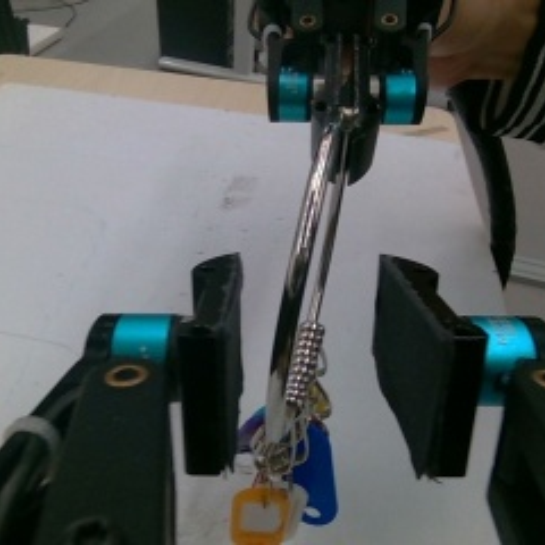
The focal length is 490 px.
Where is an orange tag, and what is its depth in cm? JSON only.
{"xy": [262, 502], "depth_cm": 16.3}
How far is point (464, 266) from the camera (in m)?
0.389
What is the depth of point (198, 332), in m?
0.077
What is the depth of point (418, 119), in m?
0.156
